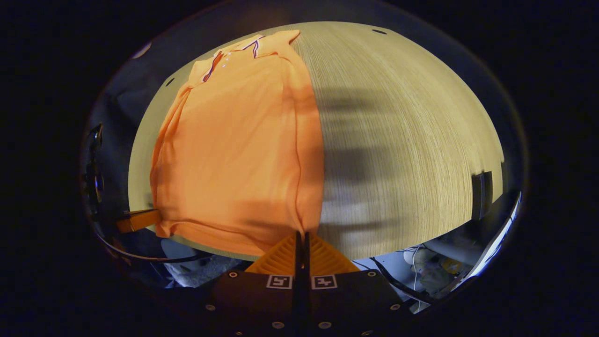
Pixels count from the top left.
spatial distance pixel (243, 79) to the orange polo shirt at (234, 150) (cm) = 14.9
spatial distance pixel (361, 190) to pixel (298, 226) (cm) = 7.3
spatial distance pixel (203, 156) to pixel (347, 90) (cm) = 21.5
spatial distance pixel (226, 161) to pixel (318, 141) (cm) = 11.1
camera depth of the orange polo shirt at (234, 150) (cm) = 16.6
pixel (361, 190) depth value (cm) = 13.7
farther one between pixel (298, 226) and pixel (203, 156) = pixel (203, 156)
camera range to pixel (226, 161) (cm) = 16.5
